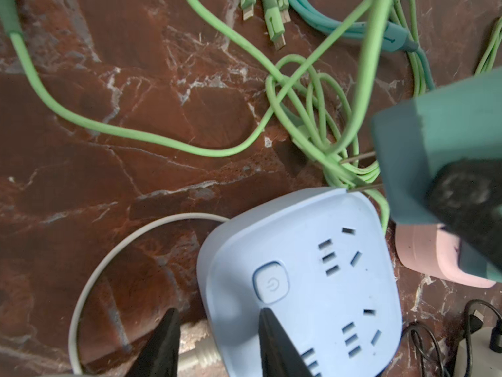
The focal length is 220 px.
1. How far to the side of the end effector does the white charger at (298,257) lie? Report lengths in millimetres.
Right 38 mm
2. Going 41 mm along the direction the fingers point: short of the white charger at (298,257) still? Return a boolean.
False
